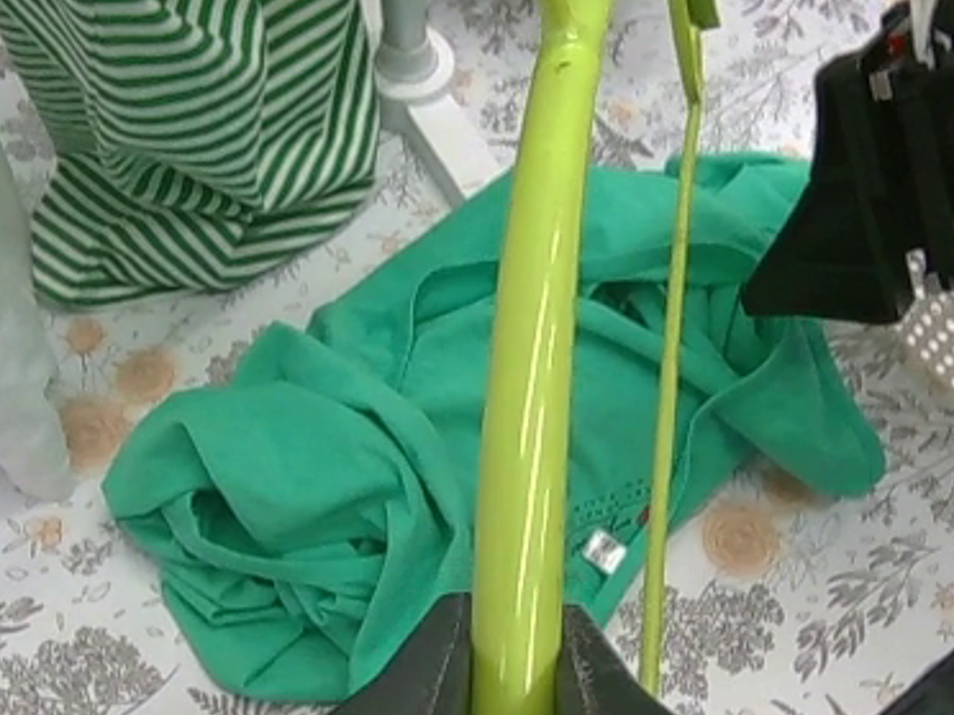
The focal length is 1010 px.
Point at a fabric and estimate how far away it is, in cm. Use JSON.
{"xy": [178, 21], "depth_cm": 36.9}
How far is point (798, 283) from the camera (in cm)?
41.8
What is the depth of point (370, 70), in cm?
54.5
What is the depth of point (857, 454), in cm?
48.6
